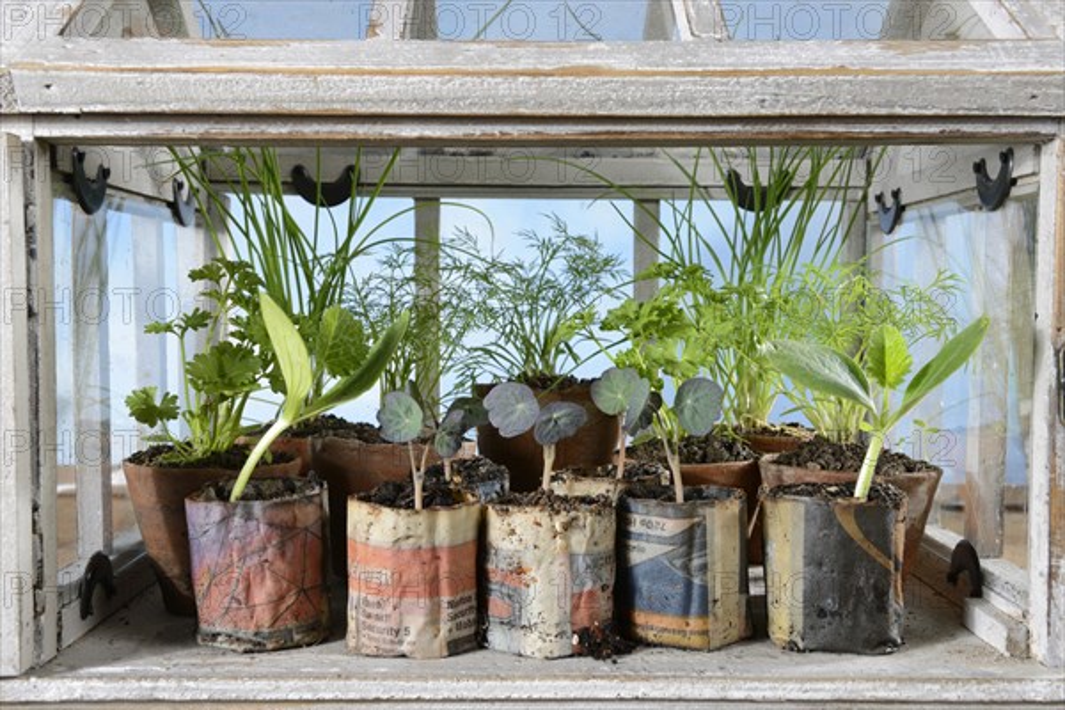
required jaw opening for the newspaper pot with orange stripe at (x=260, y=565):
6.1 cm
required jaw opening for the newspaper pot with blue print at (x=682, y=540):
6.0 cm
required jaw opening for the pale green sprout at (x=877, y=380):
9.0 cm
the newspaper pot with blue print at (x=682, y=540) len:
12.4 cm
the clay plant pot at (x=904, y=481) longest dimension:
8.9 cm
